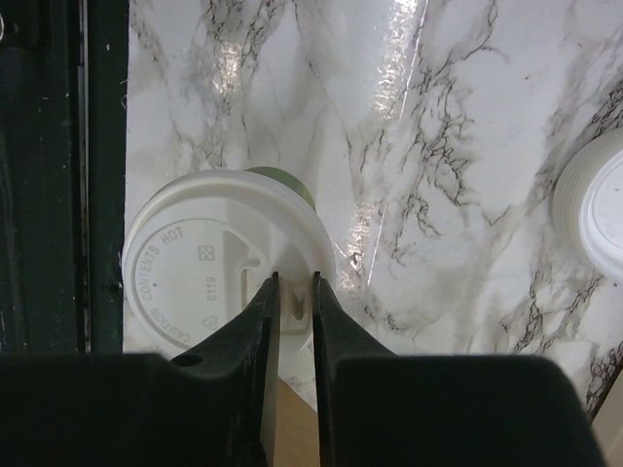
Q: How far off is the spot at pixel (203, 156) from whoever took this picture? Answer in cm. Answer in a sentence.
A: The spot at pixel (203, 156) lies at roughly 25.1 cm from the camera.
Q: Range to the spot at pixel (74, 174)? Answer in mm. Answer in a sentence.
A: The range from the camera to the spot at pixel (74, 174) is 263 mm.
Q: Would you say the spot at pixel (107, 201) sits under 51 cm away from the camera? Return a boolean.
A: true
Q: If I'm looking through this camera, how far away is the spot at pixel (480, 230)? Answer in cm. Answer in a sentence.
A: From where the picture was taken, the spot at pixel (480, 230) is about 25.9 cm away.
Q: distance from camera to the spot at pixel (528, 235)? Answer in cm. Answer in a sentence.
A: The spot at pixel (528, 235) has a depth from the camera of 25.9 cm.
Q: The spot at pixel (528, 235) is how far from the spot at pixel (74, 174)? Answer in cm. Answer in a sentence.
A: Measured in 3D, the distance from the spot at pixel (74, 174) to the spot at pixel (528, 235) is 31.6 cm.
